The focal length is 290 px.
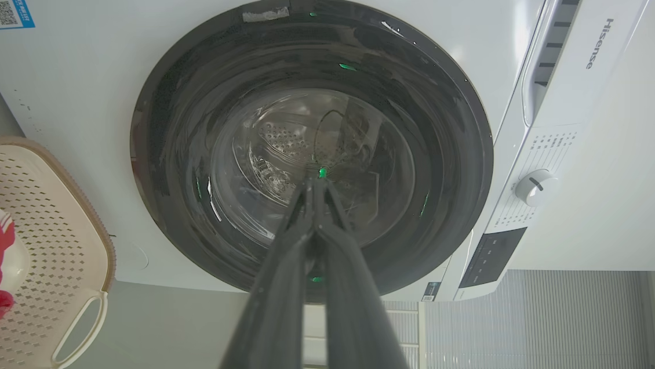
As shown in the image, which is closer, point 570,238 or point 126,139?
point 126,139

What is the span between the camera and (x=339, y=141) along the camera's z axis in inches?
16.87

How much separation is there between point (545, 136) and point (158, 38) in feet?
1.70

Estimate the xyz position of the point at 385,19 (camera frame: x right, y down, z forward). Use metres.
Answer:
(0.059, -0.169, 0.283)

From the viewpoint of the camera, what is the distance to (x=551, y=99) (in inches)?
13.95

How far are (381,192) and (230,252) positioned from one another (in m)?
0.28

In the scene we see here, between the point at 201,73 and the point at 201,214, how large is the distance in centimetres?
22.8

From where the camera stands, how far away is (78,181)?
1.520 ft

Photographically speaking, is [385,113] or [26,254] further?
[26,254]

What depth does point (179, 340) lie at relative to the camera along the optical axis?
0.94 m

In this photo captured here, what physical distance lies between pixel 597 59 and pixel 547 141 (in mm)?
113

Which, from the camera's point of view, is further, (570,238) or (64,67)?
(570,238)

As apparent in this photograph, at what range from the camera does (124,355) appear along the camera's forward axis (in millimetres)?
694

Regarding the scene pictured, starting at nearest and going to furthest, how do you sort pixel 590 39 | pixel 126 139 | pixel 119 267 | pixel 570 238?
pixel 590 39
pixel 126 139
pixel 119 267
pixel 570 238

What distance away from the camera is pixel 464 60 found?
319 mm

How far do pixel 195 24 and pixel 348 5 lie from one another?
0.573 ft

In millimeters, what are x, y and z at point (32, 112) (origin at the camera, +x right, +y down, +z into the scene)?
(-443, -108, 392)

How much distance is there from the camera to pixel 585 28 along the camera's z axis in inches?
11.93

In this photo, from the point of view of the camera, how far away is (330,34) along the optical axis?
292 mm

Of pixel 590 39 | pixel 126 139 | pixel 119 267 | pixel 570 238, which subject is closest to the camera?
pixel 590 39

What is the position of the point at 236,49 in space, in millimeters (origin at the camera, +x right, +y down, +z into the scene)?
(-100, -149, 301)

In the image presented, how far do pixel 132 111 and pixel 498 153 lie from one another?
0.51 metres

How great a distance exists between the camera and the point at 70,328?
16.10 inches
